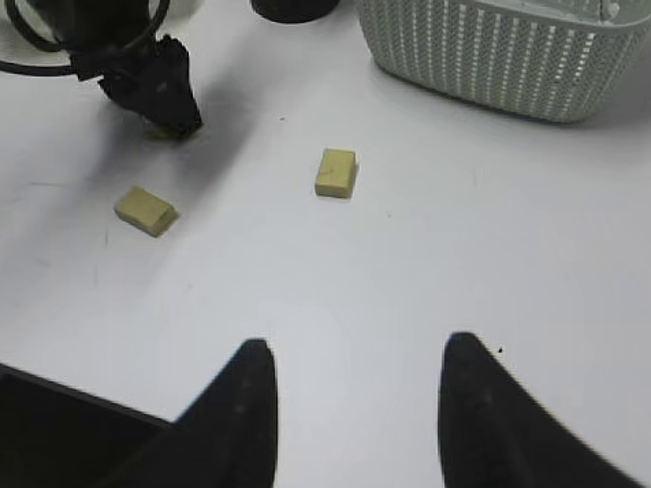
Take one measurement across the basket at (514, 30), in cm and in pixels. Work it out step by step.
Actual size ≈ 18.0 cm
Opposite edges: (364, 36), (646, 36)
Size in the image = 646 − 364 = 282 px
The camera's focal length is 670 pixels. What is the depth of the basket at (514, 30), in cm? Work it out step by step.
Depth = focal length × actual size ÷ size in the image = 670 × 18.0 ÷ 282 = 42.8 cm
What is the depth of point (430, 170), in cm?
43.3
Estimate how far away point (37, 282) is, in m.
0.394
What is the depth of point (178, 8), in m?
0.544
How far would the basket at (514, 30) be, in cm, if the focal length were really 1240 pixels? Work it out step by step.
Depth = focal length × actual size ÷ size in the image = 1240 × 18.0 ÷ 282 = 79.1 cm
